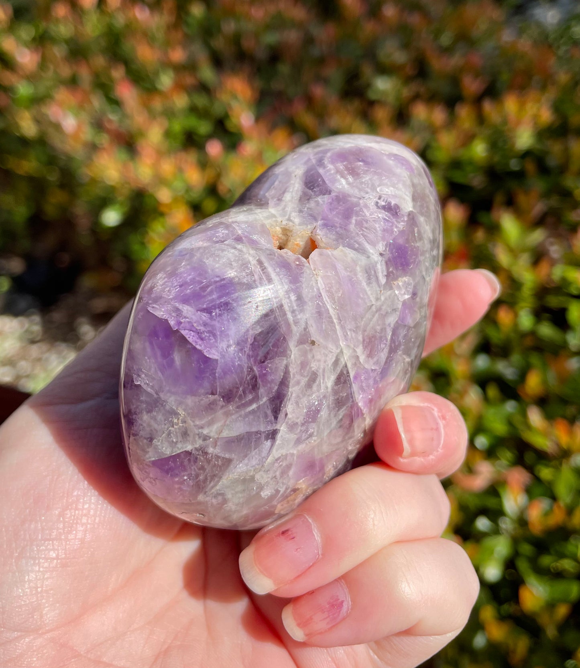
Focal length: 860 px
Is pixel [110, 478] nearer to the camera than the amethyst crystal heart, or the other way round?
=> The amethyst crystal heart.
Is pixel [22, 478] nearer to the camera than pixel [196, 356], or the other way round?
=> Pixel [196, 356].
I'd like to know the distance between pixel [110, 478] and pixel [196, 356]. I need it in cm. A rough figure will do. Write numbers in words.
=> Four centimetres.
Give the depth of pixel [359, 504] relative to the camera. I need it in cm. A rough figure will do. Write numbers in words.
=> Sixteen centimetres.
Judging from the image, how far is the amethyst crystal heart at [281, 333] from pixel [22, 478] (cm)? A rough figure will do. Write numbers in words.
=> Six centimetres.
